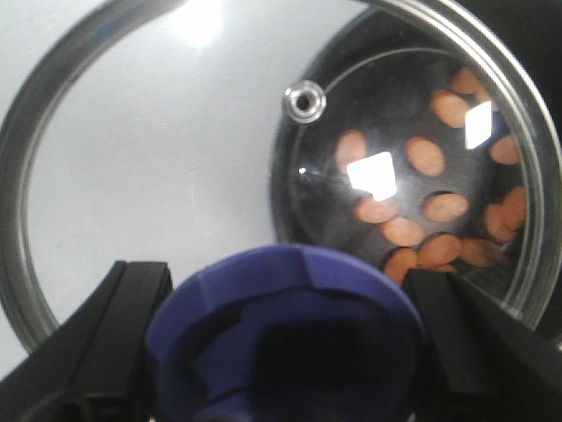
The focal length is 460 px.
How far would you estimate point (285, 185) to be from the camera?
278 millimetres

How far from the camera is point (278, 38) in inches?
10.68

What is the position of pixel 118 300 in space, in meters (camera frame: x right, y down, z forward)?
(-0.033, 0.018, 0.095)

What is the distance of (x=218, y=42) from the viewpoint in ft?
0.890

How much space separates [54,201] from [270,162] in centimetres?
13.4

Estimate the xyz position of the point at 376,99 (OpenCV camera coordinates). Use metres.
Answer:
(0.057, -0.067, 0.271)

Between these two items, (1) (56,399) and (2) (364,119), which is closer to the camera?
(1) (56,399)

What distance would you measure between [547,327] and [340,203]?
0.123 m

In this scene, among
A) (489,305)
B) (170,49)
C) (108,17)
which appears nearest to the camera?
(489,305)

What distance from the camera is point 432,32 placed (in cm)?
17.1

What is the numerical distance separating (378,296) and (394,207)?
20.0 centimetres

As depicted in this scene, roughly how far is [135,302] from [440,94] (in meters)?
0.233

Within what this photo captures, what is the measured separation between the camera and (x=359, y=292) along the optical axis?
86 millimetres

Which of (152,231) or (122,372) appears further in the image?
(152,231)

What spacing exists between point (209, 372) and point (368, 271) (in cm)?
3.7

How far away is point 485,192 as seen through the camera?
0.911 feet

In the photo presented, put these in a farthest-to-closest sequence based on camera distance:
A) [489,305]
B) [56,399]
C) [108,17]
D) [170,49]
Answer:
1. [170,49]
2. [108,17]
3. [489,305]
4. [56,399]

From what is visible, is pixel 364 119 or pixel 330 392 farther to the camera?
pixel 364 119

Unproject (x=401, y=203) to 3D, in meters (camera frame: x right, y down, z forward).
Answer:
(0.073, -0.005, 0.279)

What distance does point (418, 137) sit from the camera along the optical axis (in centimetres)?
27.4

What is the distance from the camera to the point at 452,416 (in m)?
0.079

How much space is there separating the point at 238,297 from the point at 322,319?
0.65 inches

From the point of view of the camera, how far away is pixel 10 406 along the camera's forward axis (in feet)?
0.218
